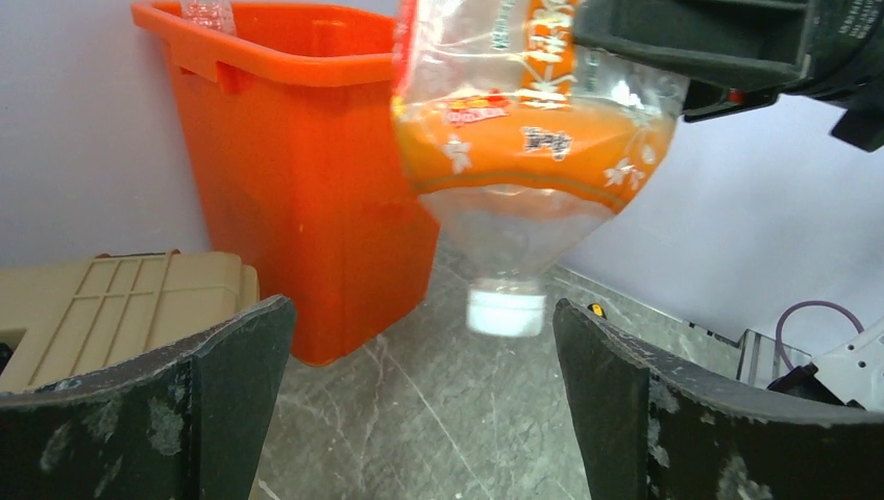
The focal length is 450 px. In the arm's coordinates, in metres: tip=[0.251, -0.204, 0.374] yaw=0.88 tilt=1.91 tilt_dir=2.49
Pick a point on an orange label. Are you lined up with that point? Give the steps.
Orange label: at (547, 78)
Going straight down, the gripper lands: below the image
Gap right in the image ~ 0.035 m
Gap up in the image ~ 0.044 m
Image right, in the arm's axes = (cos(yaw), sin(yaw)) = (cos(0.88), sin(0.88)) = (0.637, 0.771)
Image up, in the arm's axes = (-sin(yaw), cos(yaw)) = (-0.771, 0.637)
Move = gap right * image right + gap up * image up = 0.035 * (0.637, 0.771) + 0.044 * (-0.771, 0.637) = (-0.012, 0.055) m
Goal = tip + move = (0.251, -0.204) + (-0.012, 0.055) = (0.239, -0.149) m
Distance to move = sqrt((-0.012)**2 + 0.055**2) = 0.056 m
Lined up (within 0.02 m)? 0.056 >= 0.02, so no
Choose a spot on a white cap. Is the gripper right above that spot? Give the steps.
White cap: at (505, 315)
Going straight down, the gripper lands: below the image
Gap right in the image ~ 0.032 m
Gap up in the image ~ 0.015 m
Image right, in the arm's axes = (cos(yaw), sin(yaw)) = (cos(0.88), sin(0.88)) = (0.637, 0.771)
Image up, in the arm's axes = (-sin(yaw), cos(yaw)) = (-0.771, 0.637)
Move = gap right * image right + gap up * image up = 0.032 * (0.637, 0.771) + 0.015 * (-0.771, 0.637) = (0.009, 0.034) m
Goal = tip + move = (0.251, -0.204) + (0.009, 0.034) = (0.260, -0.170) m
Distance to move = sqrt(0.009**2 + 0.034**2) = 0.035 m
Lined up (within 0.02 m)? 0.035 >= 0.02, so no
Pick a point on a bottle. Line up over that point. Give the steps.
Bottle: at (535, 119)
Going straight down, the gripper lands: below the image
Gap right in the image ~ 0.032 m
Gap up in the image ~ 0.035 m
Image right, in the arm's axes = (cos(yaw), sin(yaw)) = (cos(0.88), sin(0.88)) = (0.637, 0.771)
Image up, in the arm's axes = (-sin(yaw), cos(yaw)) = (-0.771, 0.637)
Move = gap right * image right + gap up * image up = 0.032 * (0.637, 0.771) + 0.035 * (-0.771, 0.637) = (-0.007, 0.047) m
Goal = tip + move = (0.251, -0.204) + (-0.007, 0.047) = (0.244, -0.157) m
Distance to move = sqrt((-0.007)**2 + 0.047**2) = 0.048 m
Lined up to begin with (within 0.02 m)? 0.048 >= 0.02, so no
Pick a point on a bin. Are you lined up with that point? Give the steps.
Bin: at (280, 89)
Going straight down, the gripper lands: below the image
Gap right in the image ~ -0.131 m
Gap up in the image ~ 0.270 m
Image right, in the arm's axes = (cos(yaw), sin(yaw)) = (cos(0.88), sin(0.88)) = (0.637, 0.771)
Image up, in the arm's axes = (-sin(yaw), cos(yaw)) = (-0.771, 0.637)
Move = gap right * image right + gap up * image up = -0.131 * (0.637, 0.771) + 0.270 * (-0.771, 0.637) = (-0.292, 0.071) m
Goal = tip + move = (0.251, -0.204) + (-0.292, 0.071) = (-0.041, -0.133) m
Distance to move = sqrt((-0.292)**2 + 0.071**2) = 0.301 m
Lined up (within 0.02 m)? 0.301 >= 0.02, so no
